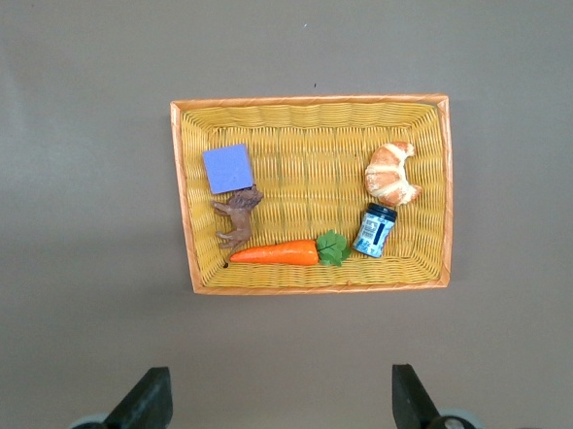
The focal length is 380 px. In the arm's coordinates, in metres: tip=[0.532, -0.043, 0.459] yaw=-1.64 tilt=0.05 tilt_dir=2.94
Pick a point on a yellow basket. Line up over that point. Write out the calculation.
Yellow basket: pixel (311, 100)
Spot straight below the gripper: (300, 224)
Offset right in the image ≈ 0.019 m
Offset up in the image ≈ 0.182 m
Image right, in the arm's axes = (cos(yaw), sin(yaw)) = (cos(-1.64), sin(-1.64)) = (-0.069, -0.998)
Image up, in the arm's axes = (-sin(yaw), cos(yaw)) = (0.998, -0.069)
Move = offset right · image right + offset up · image up = 0.019 · (-0.069, -0.998) + 0.182 · (0.998, -0.069) = (0.180, -0.032) m
Goal = tip + move = (0.532, -0.043) + (0.180, -0.032) = (0.712, -0.075) m
Length of the move = √(0.180² + (-0.032)²) = 0.183 m
Lined up before moving (within 0.02 m)? 0.183 ≥ 0.02, so no
